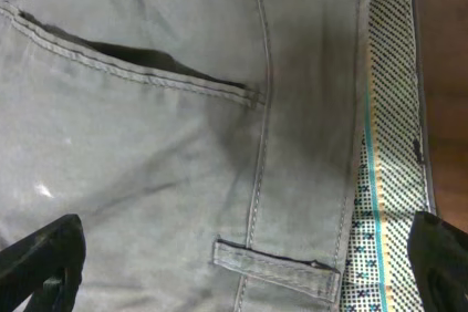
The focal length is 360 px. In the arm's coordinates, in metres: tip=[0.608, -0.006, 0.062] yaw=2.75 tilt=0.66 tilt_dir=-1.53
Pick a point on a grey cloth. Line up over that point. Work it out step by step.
Grey cloth: pixel (130, 45)
Going straight down, the gripper lands at: (289, 215)
Error right in the picture: about -0.084 m
Error up in the picture: about 0.084 m
Picture right, in the arm's axes = (cos(yaw), sin(yaw)) = (cos(2.75), sin(2.75)) = (-0.924, 0.382)
Picture up, in the arm's axes = (-sin(yaw), cos(yaw)) = (-0.382, -0.924)
Move = error right * picture right + error up * picture up = -0.084 * (-0.924, 0.382) + 0.084 * (-0.382, -0.924) = (0.046, -0.110) m
Target = tip + move = (0.608, -0.006) + (0.046, -0.110) = (0.654, -0.116) m
Length of the move = sqrt(0.046^2 + (-0.110)^2) = 0.119 m
Lined up before the move (within 0.02 m)? 0.119 >= 0.02, so no
